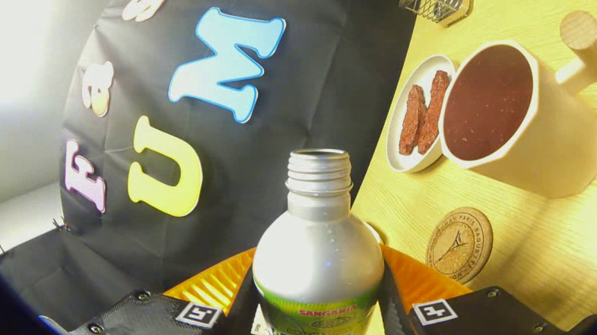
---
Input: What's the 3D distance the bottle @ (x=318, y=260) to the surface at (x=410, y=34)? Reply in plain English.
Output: Estimated: 68 cm.
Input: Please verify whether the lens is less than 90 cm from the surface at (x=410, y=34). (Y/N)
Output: Y
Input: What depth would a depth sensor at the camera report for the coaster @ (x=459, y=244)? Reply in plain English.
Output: The depth is 16 cm.
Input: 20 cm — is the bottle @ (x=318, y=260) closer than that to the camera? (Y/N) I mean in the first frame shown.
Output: Y
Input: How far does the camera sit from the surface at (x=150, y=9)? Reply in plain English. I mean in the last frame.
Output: Depth: 59 cm.
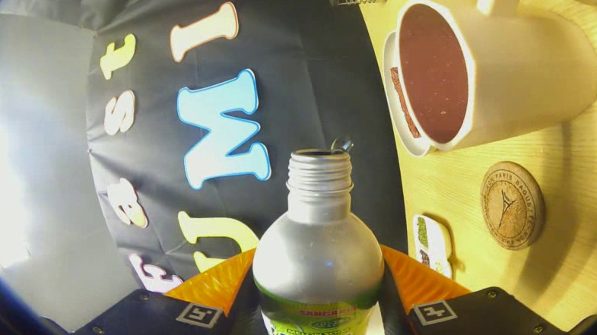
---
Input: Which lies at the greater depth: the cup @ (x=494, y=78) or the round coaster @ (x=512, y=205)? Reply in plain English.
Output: The round coaster lies farther out.
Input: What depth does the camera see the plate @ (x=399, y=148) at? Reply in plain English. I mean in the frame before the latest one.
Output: Estimated at 33 cm.
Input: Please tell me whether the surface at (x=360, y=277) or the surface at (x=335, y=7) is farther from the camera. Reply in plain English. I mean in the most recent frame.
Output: The surface at (x=335, y=7) is further.
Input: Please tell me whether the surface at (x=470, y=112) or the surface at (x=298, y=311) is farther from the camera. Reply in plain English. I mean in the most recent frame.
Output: I think the surface at (x=298, y=311).
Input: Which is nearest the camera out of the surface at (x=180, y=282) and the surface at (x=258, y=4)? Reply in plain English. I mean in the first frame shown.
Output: That would be the surface at (x=258, y=4).
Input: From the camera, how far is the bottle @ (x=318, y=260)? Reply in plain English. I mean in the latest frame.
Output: That's 9 cm.
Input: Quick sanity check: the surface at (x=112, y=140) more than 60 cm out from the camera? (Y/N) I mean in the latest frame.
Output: Y
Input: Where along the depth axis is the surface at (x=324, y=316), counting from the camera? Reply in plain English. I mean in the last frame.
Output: Close to 9 cm.
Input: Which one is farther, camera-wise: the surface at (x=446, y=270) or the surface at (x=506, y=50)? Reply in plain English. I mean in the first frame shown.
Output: That would be the surface at (x=446, y=270).
